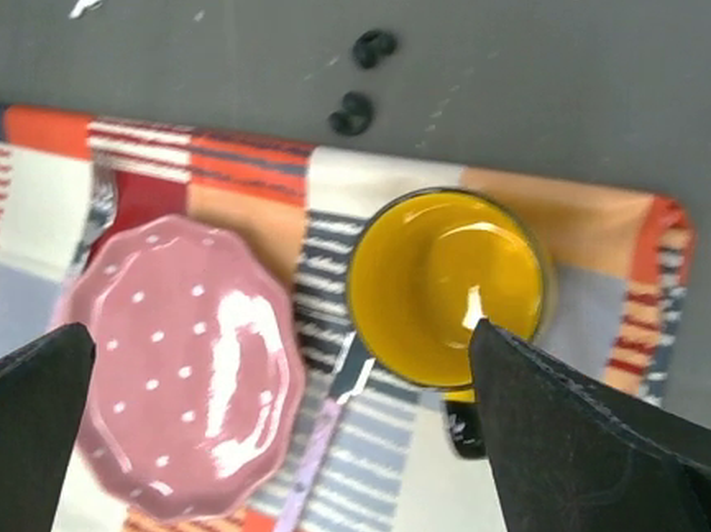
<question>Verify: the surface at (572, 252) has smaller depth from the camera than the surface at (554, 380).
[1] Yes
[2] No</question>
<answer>2</answer>
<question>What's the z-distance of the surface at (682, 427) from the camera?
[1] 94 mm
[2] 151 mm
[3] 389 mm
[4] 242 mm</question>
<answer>1</answer>
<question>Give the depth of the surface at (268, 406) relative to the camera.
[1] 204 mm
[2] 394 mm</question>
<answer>2</answer>
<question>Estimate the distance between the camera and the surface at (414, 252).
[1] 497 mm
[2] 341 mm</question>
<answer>2</answer>
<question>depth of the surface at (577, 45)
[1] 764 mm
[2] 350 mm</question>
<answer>2</answer>
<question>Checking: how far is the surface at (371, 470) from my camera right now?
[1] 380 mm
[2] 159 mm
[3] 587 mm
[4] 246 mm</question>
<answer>1</answer>
